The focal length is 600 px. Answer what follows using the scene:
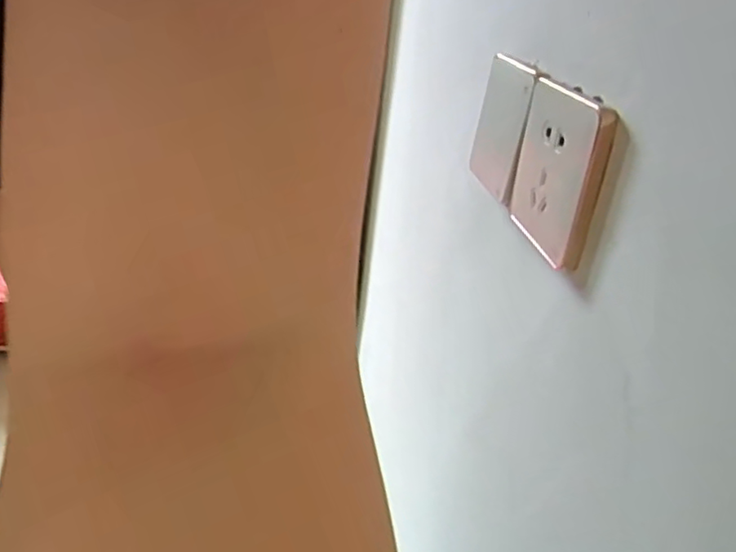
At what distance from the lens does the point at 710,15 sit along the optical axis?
0.714ft

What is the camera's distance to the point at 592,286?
316mm

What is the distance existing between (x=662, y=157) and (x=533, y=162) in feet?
0.311

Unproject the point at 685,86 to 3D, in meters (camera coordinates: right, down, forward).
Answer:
(0.124, -0.076, 0.242)

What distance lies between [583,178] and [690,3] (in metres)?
0.094

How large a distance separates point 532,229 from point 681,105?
126 millimetres

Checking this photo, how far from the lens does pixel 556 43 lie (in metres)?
0.351

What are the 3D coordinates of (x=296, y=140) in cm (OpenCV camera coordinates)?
(-1.5, -2.7, 11.7)

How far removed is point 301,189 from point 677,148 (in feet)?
0.656

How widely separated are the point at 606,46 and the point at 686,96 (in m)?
0.076

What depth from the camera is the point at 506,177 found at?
15.52 inches

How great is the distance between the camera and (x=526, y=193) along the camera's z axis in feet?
1.194

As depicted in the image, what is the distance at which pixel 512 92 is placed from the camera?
1.279ft

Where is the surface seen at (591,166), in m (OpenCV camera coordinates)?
(0.109, -0.055, 0.302)

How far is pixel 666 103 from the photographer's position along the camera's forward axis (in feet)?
0.847

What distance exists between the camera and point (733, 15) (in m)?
0.202

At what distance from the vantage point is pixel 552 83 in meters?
0.341
